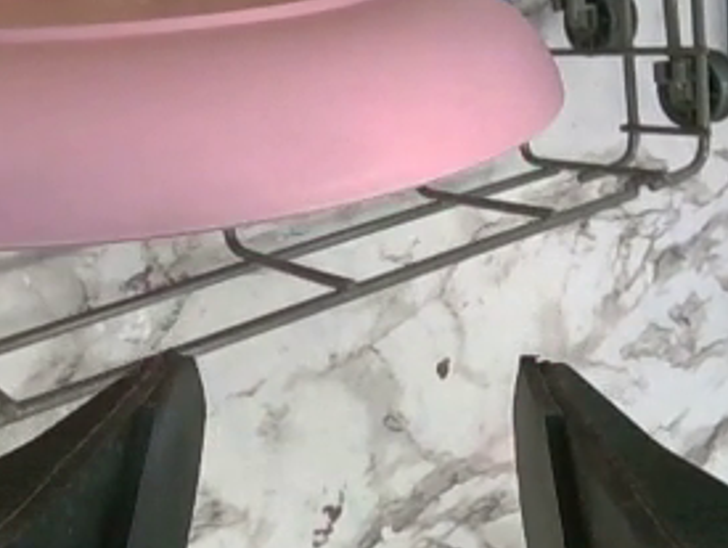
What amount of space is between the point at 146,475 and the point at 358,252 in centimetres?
30.7

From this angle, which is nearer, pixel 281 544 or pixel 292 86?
pixel 292 86

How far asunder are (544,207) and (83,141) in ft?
1.059

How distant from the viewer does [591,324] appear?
1.699ft

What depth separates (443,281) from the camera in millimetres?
455

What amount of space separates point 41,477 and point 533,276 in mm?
405

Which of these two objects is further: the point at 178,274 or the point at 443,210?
the point at 443,210

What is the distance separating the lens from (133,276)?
0.370 metres

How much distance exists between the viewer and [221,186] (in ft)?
0.570

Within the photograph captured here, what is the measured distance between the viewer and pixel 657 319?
0.550m

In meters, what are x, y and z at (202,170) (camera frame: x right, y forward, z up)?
(-0.027, 0.172, 0.017)

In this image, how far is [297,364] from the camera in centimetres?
41.7

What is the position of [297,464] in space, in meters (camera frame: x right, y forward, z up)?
(-0.027, 0.426, -0.077)

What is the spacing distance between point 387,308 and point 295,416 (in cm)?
6.0

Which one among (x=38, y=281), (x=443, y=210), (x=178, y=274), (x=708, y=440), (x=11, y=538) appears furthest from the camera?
(x=708, y=440)

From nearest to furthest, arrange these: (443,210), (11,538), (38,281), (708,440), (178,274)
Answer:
(11,538), (38,281), (178,274), (443,210), (708,440)

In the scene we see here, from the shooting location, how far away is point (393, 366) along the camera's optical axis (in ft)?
1.466

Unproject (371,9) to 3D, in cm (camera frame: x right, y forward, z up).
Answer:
(0.2, 20.8, 5.3)

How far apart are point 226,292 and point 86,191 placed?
0.226 meters

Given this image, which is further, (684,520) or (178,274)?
(178,274)

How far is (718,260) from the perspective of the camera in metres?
0.574

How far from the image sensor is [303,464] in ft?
1.403
